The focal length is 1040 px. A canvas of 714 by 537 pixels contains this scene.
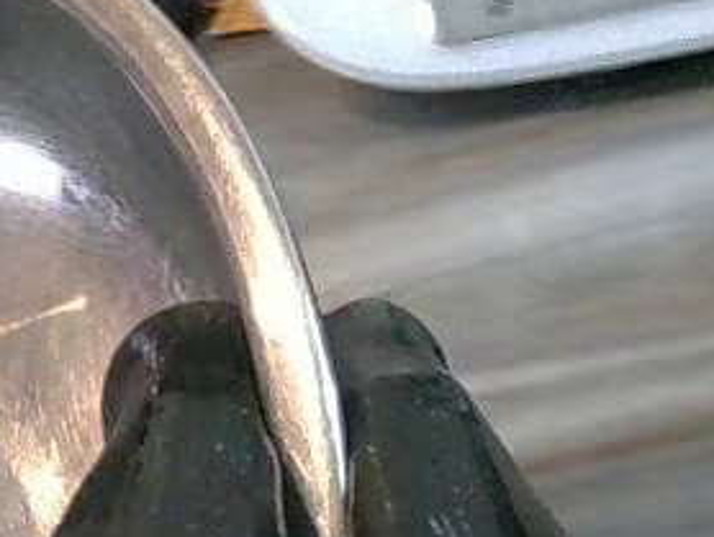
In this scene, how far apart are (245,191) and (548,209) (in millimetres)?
250

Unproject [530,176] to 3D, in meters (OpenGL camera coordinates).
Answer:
(0.053, 0.029, -0.347)

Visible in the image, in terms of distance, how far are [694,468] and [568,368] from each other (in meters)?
0.043

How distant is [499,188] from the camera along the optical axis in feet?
1.123

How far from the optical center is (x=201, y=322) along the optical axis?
0.279 feet

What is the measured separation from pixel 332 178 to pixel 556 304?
11.9cm

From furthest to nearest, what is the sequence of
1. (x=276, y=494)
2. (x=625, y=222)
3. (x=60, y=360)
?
(x=625, y=222), (x=60, y=360), (x=276, y=494)

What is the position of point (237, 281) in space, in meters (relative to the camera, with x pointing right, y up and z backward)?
(-0.009, -0.001, -0.082)

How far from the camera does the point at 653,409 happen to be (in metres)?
0.240

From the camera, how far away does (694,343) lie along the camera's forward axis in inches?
10.14

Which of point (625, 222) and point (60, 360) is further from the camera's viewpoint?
point (625, 222)

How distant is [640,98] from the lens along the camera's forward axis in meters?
0.376

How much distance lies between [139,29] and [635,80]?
1.043ft

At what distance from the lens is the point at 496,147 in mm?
368

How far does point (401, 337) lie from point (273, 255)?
0.046 ft

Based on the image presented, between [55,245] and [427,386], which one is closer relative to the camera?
[427,386]

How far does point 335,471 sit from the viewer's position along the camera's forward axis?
0.237 ft

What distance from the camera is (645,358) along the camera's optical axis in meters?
0.256

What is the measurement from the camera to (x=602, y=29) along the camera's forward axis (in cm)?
36.5

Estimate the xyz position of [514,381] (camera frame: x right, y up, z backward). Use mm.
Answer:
(36, -27, -257)

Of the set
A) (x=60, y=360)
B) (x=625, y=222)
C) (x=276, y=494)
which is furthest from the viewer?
(x=625, y=222)

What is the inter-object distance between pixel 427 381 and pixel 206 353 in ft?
0.056
